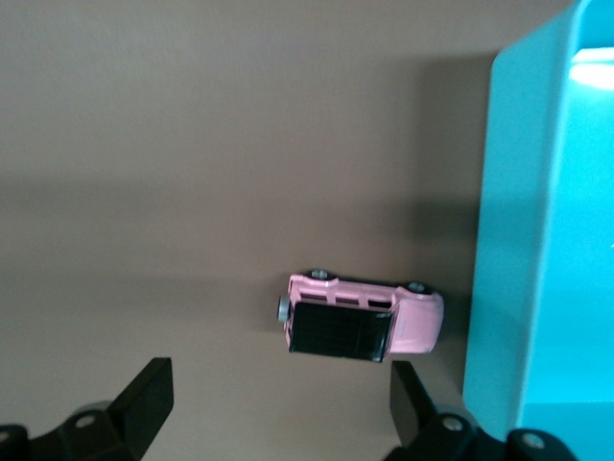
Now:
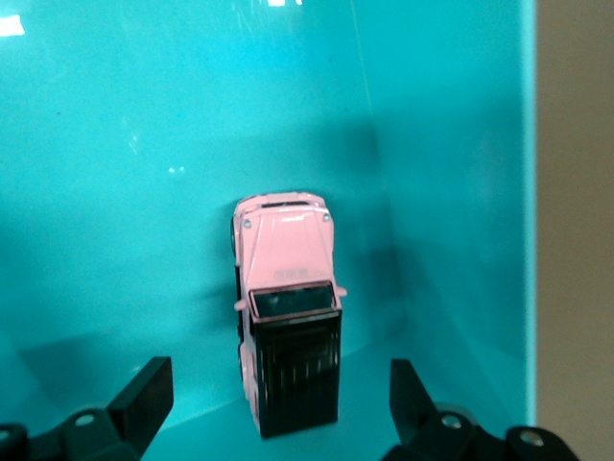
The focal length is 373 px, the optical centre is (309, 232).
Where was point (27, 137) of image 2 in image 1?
[557, 208]
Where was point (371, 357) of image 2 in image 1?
out of view
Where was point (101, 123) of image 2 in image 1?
[596, 209]
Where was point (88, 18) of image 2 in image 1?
out of view
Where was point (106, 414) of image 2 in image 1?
on the gripper
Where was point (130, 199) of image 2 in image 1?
[586, 253]
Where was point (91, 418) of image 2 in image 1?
on the gripper
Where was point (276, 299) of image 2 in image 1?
out of view
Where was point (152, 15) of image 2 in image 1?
out of view
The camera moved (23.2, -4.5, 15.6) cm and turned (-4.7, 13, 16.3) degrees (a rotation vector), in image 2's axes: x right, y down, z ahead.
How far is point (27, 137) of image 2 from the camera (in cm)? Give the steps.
Match in image 1: (557, 208)
Lens distortion: small
Without the rotation = (557, 208) rotated by (4.7, -13, -16.3) degrees = (434, 130)
Parallax in x = 434 - 27 = 407 px
Pixels from centre = 434 - 309 = 125 px
Depth = (focal length * move right - pixels from centre * move ahead) / parallax = (373 * 23.2 - 125 * 15.6) / 407 = (8653.6 - 1950) / 407 = 6703.6 / 407 = 16.5 cm
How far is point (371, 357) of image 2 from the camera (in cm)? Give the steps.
Match in image 1: out of view, so can't triangulate
Estimated depth ~ 24.5 cm
